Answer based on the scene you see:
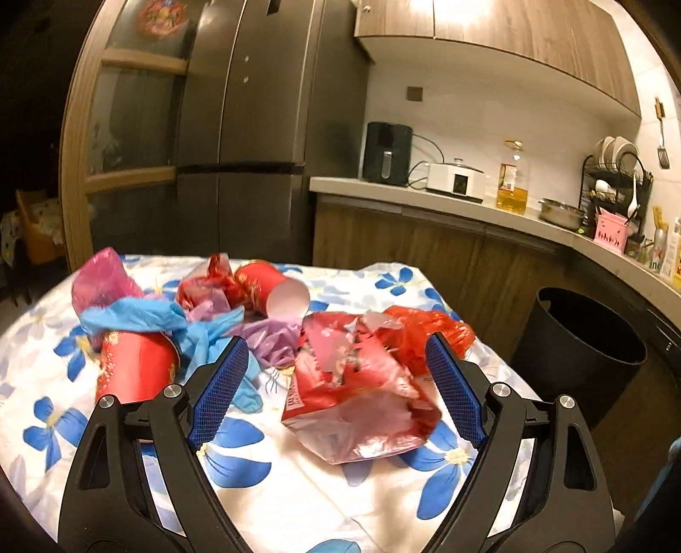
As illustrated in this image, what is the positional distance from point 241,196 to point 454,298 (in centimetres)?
87.3

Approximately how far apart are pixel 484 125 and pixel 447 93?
0.263 m

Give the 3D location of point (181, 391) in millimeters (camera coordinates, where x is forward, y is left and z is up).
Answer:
(66, 51, -39)

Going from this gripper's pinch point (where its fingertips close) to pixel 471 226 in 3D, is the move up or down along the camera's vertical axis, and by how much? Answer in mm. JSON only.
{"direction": "up", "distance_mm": 183}

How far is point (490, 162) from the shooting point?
1103 mm

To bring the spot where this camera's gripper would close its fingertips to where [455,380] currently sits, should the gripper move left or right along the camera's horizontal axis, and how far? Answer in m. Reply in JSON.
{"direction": "right", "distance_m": 0.043}

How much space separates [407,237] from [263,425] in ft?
2.605

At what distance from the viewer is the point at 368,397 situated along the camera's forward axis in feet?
0.431

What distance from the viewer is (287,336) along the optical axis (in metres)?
0.233

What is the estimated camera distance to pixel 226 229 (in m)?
0.990

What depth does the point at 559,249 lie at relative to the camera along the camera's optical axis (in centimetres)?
65.5

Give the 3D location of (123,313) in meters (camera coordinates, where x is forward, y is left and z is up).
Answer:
(0.150, 0.168, -0.034)

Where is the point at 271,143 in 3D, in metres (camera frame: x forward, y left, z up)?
(0.800, 0.227, 0.437)

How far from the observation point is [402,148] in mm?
1092

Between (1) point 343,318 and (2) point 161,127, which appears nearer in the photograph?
(1) point 343,318

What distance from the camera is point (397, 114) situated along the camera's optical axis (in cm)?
121.5

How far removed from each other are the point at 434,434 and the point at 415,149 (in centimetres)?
135.8

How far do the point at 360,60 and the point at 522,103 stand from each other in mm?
909

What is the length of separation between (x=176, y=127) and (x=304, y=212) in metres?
0.878

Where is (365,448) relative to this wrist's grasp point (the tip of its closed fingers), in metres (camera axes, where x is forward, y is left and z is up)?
(0.007, -0.018, -0.079)

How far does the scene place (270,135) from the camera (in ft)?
2.600

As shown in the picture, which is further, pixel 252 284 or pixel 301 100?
pixel 301 100

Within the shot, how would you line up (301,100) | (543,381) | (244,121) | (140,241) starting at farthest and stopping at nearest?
(140,241) → (244,121) → (301,100) → (543,381)

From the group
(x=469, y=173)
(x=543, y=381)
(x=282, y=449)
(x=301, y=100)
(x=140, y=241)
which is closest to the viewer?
(x=282, y=449)

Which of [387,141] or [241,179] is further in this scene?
[387,141]

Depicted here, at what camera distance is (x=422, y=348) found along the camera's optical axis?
22.6 cm

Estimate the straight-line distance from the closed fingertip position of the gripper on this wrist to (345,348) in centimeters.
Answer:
2.1
